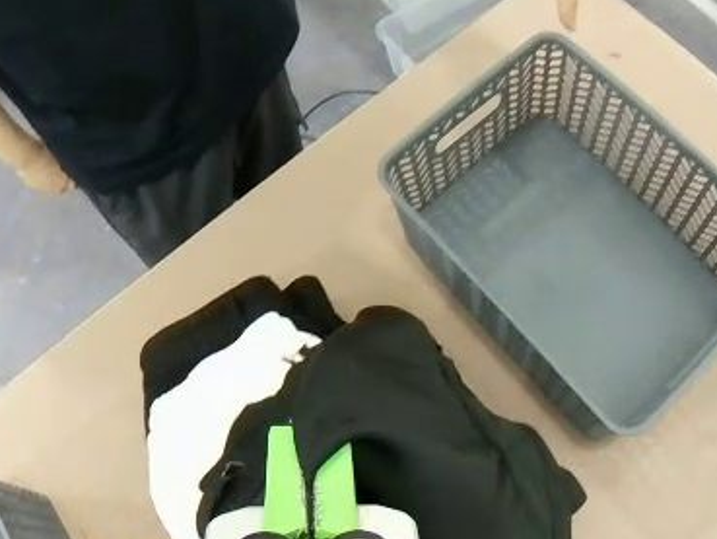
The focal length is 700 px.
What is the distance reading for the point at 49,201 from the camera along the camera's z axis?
1803 millimetres

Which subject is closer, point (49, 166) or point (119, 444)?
point (119, 444)

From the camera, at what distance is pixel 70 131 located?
76.1 cm

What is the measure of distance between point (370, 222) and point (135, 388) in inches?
11.32

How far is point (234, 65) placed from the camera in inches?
31.26

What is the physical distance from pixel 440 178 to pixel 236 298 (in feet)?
0.740

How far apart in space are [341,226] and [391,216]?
51 millimetres

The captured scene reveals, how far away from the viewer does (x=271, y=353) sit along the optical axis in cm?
56.0

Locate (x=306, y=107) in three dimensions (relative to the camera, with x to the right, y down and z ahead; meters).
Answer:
(-0.135, -0.423, 1.809)

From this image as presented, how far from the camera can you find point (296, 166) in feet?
2.401

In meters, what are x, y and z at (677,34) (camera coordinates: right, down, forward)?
(0.907, -0.645, 1.761)

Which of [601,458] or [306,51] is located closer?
[601,458]

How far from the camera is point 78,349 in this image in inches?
27.26

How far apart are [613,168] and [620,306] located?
14.0 centimetres

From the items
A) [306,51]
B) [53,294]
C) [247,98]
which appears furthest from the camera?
[306,51]

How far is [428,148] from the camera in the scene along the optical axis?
0.613 meters

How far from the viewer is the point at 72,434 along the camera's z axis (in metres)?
0.660
